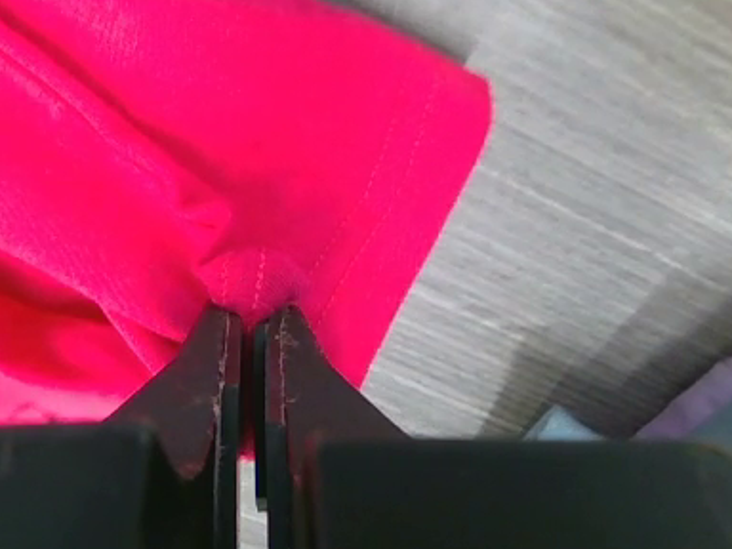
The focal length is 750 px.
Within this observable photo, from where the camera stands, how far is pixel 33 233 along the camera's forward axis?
167mm

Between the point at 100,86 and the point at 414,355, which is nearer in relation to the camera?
the point at 100,86

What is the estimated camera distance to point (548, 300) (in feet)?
0.735

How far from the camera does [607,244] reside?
21.7cm

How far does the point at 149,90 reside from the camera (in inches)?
6.49

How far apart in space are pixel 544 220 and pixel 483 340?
41mm

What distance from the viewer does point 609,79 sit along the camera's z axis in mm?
194

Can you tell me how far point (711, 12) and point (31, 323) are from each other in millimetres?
189

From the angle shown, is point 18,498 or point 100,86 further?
point 100,86

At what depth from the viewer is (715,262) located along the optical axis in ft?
0.739

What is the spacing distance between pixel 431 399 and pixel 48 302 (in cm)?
11.7

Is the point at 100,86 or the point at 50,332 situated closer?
the point at 100,86

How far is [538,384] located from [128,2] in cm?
16.2

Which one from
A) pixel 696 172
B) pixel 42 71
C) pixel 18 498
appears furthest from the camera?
pixel 696 172

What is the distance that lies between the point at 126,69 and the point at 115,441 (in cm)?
14.5

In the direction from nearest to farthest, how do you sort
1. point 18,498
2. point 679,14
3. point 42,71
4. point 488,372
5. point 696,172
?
point 18,498 → point 42,71 → point 679,14 → point 696,172 → point 488,372

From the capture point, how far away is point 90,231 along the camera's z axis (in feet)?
0.553

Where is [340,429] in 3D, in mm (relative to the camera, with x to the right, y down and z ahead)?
(-3, 17, 83)

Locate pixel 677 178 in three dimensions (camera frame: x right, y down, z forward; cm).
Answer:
(8.3, -2.6, 21.0)

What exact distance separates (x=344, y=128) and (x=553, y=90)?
5.5 cm

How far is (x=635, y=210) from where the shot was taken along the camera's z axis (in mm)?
214

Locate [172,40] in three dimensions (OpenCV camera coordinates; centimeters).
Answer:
(-4.4, -5.3, 16.2)

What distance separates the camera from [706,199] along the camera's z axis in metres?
0.215
